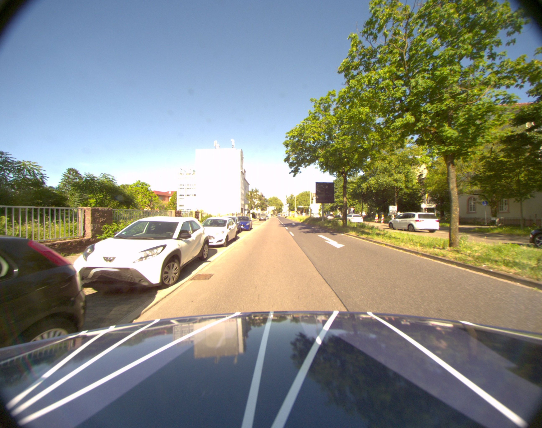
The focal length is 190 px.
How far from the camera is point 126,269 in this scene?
357cm

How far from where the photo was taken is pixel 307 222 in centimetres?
2996

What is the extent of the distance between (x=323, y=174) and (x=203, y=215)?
2216cm

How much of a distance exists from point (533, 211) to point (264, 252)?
3163cm

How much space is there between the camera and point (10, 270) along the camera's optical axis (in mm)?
1703

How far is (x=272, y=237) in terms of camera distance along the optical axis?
13.8m

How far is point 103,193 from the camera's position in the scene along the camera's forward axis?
1797 centimetres

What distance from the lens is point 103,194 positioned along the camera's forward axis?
18.0 metres

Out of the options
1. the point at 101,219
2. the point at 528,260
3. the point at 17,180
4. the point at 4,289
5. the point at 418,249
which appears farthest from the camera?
the point at 17,180

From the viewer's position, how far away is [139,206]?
70.7ft

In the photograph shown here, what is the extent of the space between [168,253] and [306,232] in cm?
1351

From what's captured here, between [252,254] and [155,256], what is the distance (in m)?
4.62

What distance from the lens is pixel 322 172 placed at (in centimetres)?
1603

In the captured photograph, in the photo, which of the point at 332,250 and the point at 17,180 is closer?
the point at 332,250

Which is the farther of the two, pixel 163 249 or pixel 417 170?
pixel 417 170

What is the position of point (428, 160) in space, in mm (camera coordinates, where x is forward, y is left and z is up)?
(32661, -26787, 9588)

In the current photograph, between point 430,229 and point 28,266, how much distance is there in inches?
735

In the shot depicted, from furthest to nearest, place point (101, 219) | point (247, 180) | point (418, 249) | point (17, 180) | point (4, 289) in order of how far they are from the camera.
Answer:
point (247, 180) > point (17, 180) > point (101, 219) > point (418, 249) > point (4, 289)

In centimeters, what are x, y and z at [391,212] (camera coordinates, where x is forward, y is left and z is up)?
(3281, -2060, 67)

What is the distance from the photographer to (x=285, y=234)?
49.8 feet

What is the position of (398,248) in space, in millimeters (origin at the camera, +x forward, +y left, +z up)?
(7657, -5100, -1317)

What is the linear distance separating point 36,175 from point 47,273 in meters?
23.0

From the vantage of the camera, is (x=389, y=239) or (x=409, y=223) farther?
(x=409, y=223)
